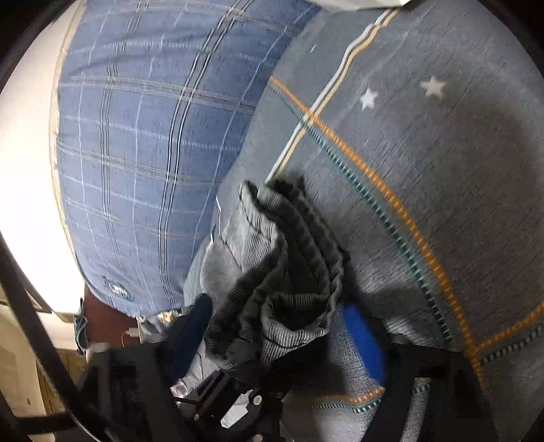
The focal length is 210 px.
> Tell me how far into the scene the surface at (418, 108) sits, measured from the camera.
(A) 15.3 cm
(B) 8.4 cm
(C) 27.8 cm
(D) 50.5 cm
(B) 8.4 cm
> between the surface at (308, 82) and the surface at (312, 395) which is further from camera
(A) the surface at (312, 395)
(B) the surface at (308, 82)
(B) the surface at (308, 82)
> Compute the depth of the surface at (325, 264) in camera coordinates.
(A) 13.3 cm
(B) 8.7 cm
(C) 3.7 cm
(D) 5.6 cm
(A) 13.3 cm
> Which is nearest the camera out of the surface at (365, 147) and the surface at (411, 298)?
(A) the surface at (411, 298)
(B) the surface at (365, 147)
(A) the surface at (411, 298)
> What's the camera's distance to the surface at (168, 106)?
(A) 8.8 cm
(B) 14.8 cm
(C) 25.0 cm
(C) 25.0 cm
